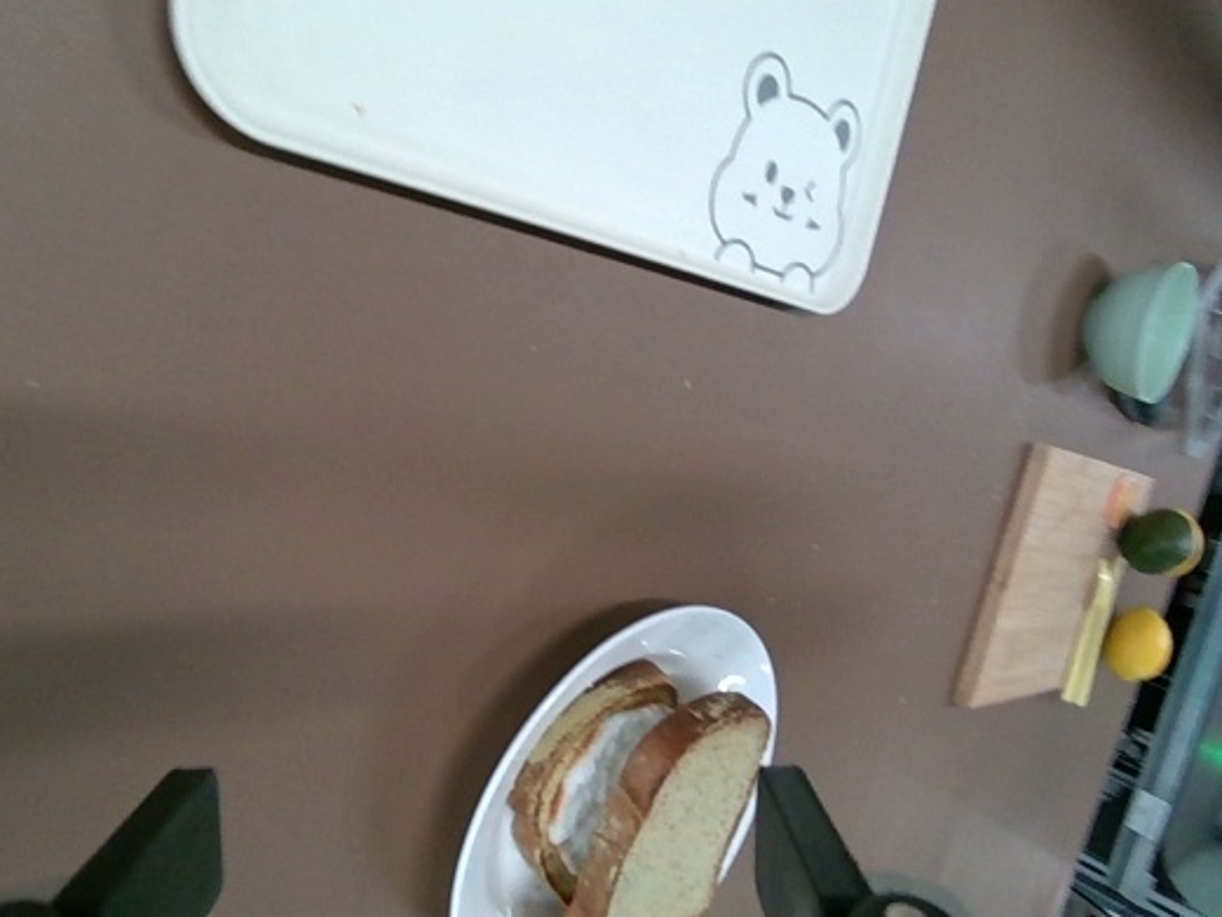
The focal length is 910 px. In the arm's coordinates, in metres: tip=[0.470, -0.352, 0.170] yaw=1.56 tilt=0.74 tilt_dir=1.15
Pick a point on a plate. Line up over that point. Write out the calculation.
Plate: at (505, 911)
Where the gripper would land: (159, 492)
Error right in the picture ≈ 0.118 m
Error up in the picture ≈ -0.252 m
Picture right, in the arm's axes = (cos(yaw), sin(yaw)) = (cos(1.56), sin(1.56)) = (0.011, 1.000)
Picture up, in the arm's axes = (-sin(yaw), cos(yaw)) = (-1.000, 0.011)
Move = error right × picture right + error up × picture up = 0.118 × (0.011, 1.000) + (-0.252) × (-1.000, 0.011) = (0.253, 0.115) m
Goal = tip + move = (0.470, -0.352) + (0.253, 0.115) = (0.723, -0.237) m
Distance to move = √(0.253² + 0.115²) = 0.278 m
Lined up to begin with (within 0.02 m)? 0.278 ≥ 0.02, so no
